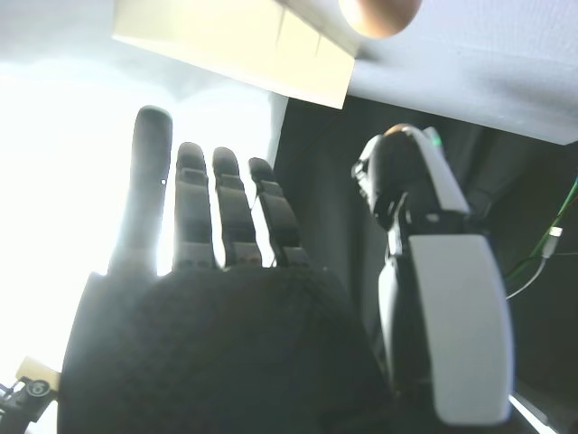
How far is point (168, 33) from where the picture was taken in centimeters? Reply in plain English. The camera sees point (168, 33) at a depth of 24.2 cm.
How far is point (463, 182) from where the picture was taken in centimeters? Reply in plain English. The camera sees point (463, 182) at a depth of 79.3 cm.
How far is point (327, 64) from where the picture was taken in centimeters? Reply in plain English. The camera sees point (327, 64) at a depth of 38.6 cm.
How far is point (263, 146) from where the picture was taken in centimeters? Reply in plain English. The camera sees point (263, 146) at a depth of 85.5 cm.
